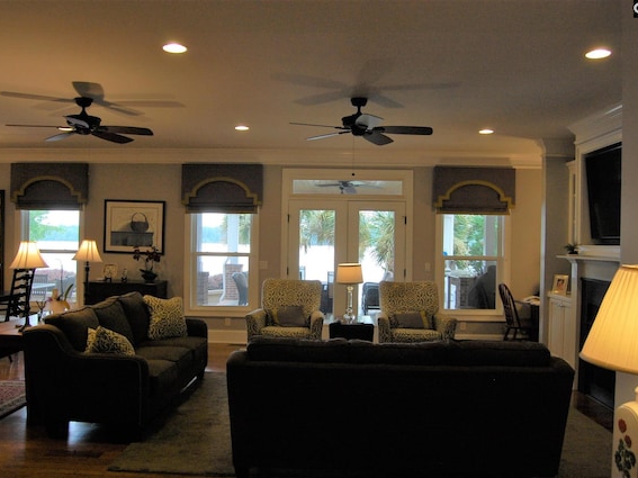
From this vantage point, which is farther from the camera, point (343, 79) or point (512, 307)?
point (512, 307)

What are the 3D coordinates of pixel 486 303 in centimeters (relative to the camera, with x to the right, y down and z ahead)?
(238, 91, 742)

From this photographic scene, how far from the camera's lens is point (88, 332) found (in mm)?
3900

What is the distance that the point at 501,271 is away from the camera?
24.3ft

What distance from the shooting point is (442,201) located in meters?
7.18

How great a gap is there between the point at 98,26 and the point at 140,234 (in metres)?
4.72

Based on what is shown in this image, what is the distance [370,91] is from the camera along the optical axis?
13.7 ft

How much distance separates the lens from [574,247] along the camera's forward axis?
522cm

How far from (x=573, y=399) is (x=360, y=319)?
220 centimetres

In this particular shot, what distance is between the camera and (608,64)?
348 centimetres

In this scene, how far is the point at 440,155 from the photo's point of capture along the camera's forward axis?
7165 millimetres

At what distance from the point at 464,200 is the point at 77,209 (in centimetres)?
546

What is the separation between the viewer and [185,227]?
729cm

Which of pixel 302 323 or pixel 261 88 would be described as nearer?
pixel 261 88

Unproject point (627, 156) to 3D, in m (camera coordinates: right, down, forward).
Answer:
(1.39, -0.37, 2.37)

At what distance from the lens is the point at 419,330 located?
5.69 meters

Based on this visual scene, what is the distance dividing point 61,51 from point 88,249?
2.88 m

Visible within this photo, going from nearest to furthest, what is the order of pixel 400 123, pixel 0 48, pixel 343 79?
pixel 0 48, pixel 343 79, pixel 400 123

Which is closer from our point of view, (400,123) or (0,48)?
(0,48)

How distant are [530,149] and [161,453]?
18.6ft

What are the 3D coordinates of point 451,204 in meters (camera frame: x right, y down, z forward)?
(1.83, -0.48, 7.19)

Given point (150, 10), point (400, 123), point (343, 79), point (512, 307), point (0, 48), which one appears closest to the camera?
point (150, 10)

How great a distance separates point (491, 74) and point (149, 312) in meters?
3.69
